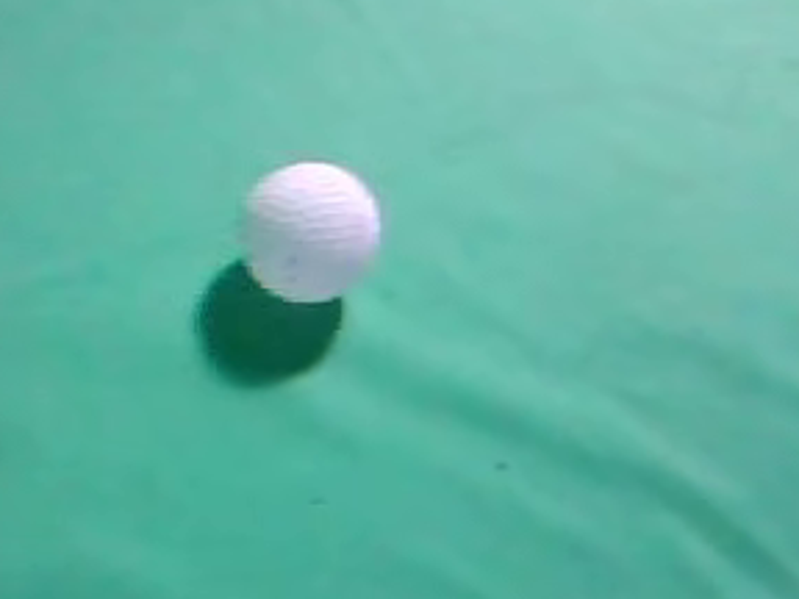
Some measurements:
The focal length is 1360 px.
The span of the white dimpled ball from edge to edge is 1.5 inches.
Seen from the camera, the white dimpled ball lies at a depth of 14.6 inches.
